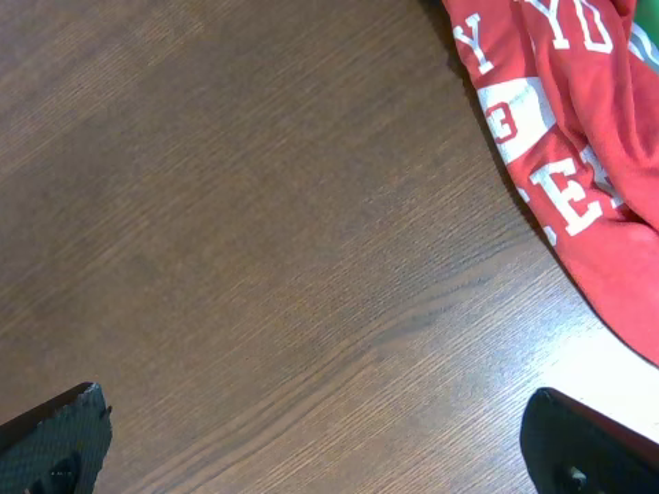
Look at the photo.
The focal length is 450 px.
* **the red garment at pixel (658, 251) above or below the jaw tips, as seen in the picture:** above
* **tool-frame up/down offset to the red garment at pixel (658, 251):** down: 5.6 cm
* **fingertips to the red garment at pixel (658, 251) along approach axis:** 19.8 cm
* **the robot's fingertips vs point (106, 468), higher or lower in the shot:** higher
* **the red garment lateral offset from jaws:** right: 23.0 cm
